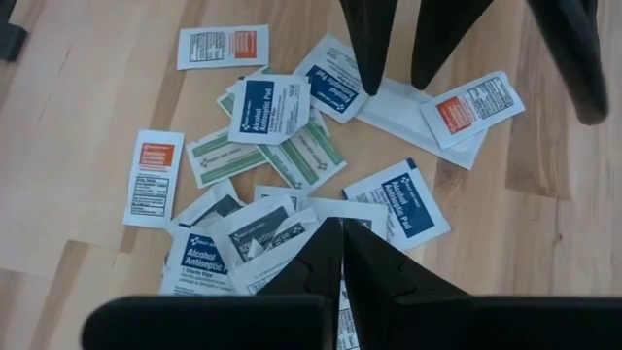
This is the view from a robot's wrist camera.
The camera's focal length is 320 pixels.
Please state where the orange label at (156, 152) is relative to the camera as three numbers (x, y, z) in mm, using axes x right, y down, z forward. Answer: (-102, -16, 207)
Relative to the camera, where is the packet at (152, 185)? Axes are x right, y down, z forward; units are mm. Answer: (-103, 6, 202)
